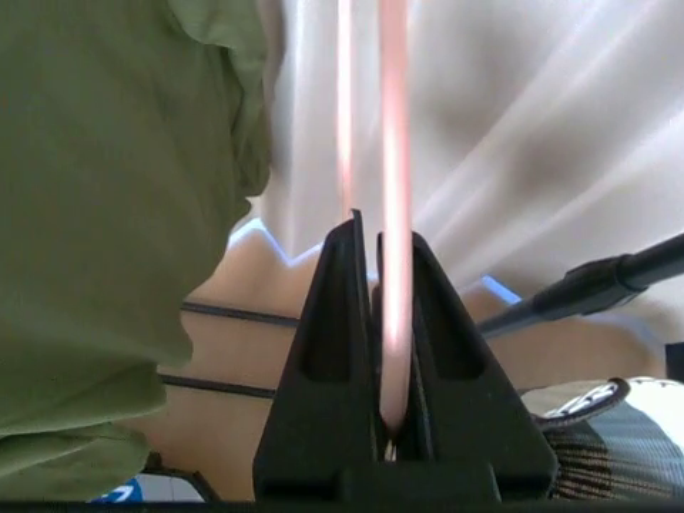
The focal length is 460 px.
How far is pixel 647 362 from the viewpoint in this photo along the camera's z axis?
1.124 metres

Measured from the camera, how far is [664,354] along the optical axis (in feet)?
3.580

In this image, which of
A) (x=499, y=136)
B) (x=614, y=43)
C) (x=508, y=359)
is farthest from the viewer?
(x=508, y=359)

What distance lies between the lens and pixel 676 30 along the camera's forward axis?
358 millimetres

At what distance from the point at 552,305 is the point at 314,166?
0.432 meters

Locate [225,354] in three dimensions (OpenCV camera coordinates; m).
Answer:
(-0.248, 0.210, 0.992)

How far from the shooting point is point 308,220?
0.892m

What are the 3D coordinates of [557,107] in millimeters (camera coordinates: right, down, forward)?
(222, -153, 474)

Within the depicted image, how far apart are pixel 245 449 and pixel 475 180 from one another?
711 mm

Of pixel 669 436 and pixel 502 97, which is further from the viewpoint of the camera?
pixel 669 436

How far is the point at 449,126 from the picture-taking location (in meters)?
0.538

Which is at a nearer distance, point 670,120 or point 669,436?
point 670,120

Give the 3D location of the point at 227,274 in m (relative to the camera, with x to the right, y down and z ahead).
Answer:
(-0.253, 0.040, 1.026)

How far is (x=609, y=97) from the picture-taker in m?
0.447

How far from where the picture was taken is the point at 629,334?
3.725 ft

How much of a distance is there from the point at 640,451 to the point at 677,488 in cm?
7.1

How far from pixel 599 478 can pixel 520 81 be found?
0.841 metres

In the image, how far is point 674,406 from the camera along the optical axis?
2.167ft

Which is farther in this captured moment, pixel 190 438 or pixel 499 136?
pixel 190 438

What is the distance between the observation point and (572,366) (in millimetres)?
1105

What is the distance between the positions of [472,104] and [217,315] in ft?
2.340

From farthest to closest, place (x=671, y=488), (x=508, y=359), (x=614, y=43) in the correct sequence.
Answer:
(x=508, y=359)
(x=671, y=488)
(x=614, y=43)

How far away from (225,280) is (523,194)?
639mm
